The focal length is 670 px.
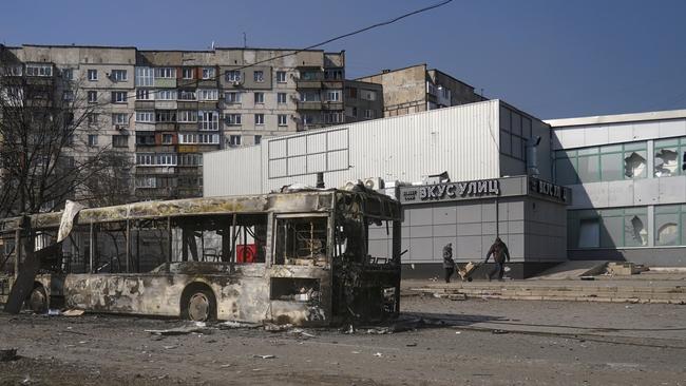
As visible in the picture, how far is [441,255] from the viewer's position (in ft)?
107

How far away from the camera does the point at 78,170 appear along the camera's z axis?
1344 inches

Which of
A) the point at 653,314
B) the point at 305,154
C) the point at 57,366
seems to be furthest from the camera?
the point at 305,154

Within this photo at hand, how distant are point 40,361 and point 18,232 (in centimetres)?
1072

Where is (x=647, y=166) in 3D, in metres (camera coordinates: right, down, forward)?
(16.99, -1.50, 37.31)

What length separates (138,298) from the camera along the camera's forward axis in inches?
607

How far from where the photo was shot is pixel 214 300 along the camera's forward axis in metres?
14.3

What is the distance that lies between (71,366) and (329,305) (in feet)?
17.5

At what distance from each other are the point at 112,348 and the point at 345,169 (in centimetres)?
2942

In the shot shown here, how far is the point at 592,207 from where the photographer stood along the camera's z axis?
128ft

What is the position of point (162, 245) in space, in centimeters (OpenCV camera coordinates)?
(-414, 119, 1529)

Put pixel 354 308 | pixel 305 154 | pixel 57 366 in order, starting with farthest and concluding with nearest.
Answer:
1. pixel 305 154
2. pixel 354 308
3. pixel 57 366

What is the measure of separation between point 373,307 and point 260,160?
31572 mm

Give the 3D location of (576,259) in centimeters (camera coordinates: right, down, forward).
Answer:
(1354, 388, 3872)

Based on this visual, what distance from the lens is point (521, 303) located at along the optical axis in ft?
67.5

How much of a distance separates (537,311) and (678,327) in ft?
14.5

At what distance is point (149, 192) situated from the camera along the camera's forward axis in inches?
3145

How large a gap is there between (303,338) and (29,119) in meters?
25.9

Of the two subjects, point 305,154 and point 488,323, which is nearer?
point 488,323

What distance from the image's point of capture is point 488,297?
870 inches

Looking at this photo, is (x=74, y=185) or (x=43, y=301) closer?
(x=43, y=301)

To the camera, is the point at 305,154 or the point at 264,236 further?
the point at 305,154

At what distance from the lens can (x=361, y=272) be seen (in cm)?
1352
